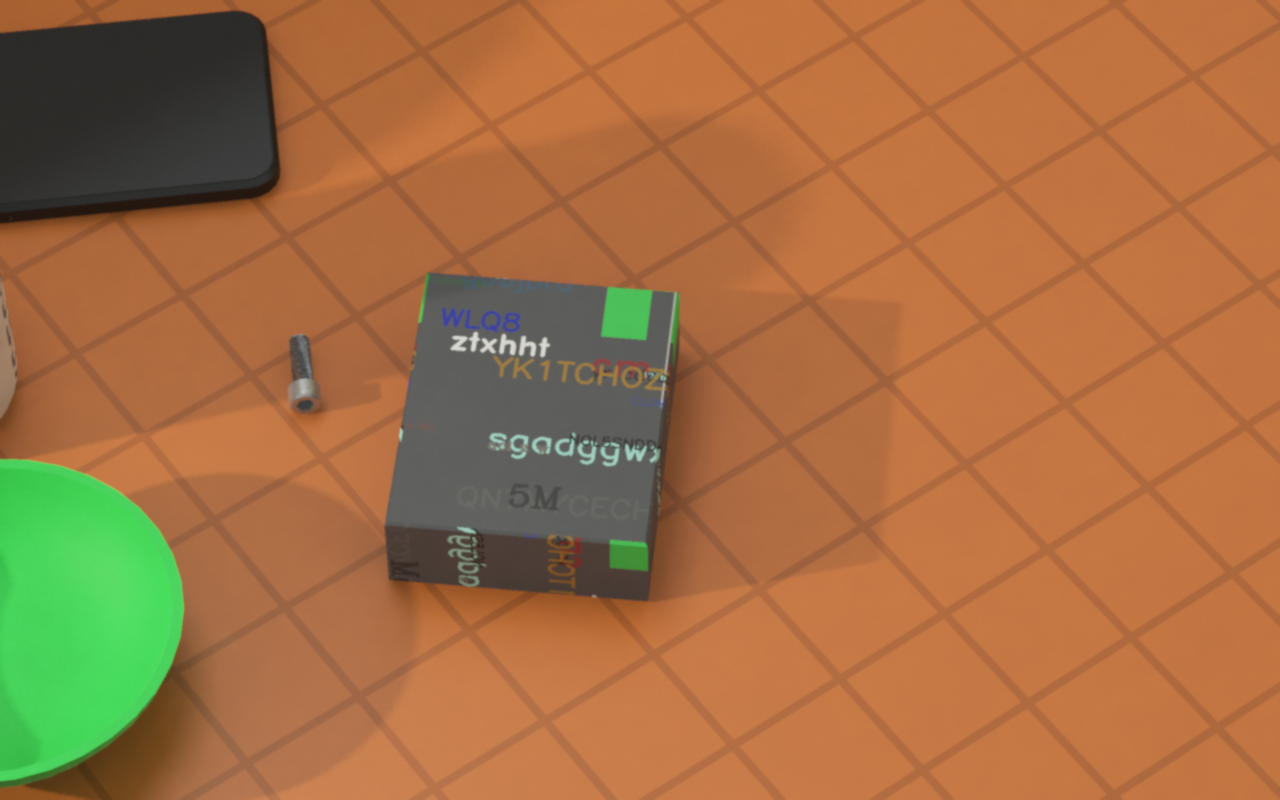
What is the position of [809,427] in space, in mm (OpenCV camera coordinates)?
(48, 8, 1277)

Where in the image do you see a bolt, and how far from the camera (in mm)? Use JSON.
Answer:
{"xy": [302, 377], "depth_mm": 1279}

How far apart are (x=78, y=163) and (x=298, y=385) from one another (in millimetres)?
107

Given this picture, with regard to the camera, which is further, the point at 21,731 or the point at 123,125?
the point at 123,125

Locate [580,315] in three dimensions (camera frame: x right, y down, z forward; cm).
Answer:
(-1.7, -2.4, 126.6)

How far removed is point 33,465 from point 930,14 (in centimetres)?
31.6

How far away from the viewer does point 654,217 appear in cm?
132.3

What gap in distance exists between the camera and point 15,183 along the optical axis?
4.332 ft

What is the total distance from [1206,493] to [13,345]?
0.34m

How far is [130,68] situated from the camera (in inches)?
53.03

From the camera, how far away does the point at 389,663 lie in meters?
1.23

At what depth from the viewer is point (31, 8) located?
1372 mm

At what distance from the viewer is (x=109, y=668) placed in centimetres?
122.2

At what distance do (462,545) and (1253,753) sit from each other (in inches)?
8.65

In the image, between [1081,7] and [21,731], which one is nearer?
[21,731]

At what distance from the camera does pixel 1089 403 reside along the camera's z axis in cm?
128.2

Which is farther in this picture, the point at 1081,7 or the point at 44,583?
the point at 1081,7

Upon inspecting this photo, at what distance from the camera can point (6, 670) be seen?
122.4 centimetres
